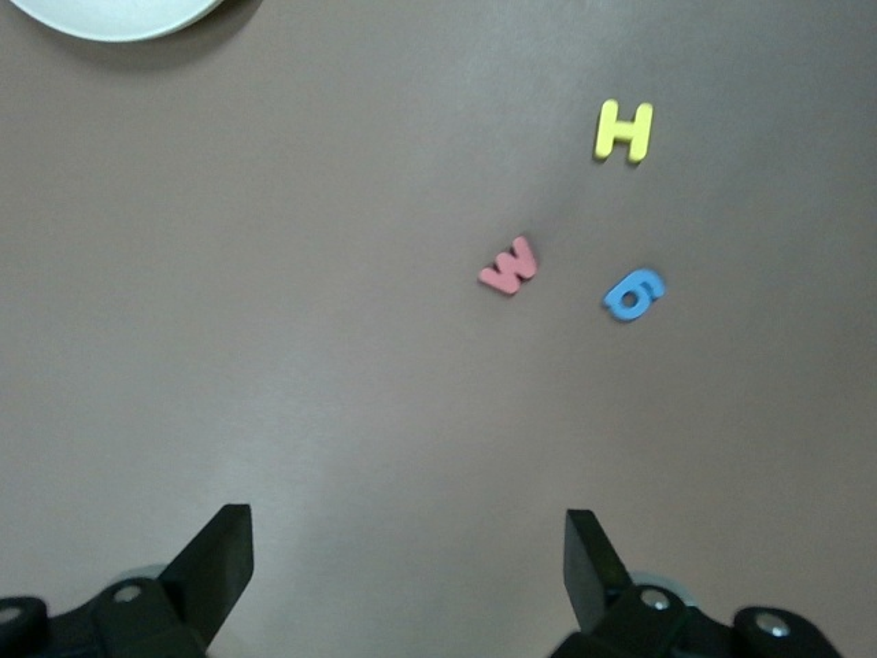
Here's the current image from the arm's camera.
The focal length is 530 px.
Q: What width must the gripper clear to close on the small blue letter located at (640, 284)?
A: 0.023 meters
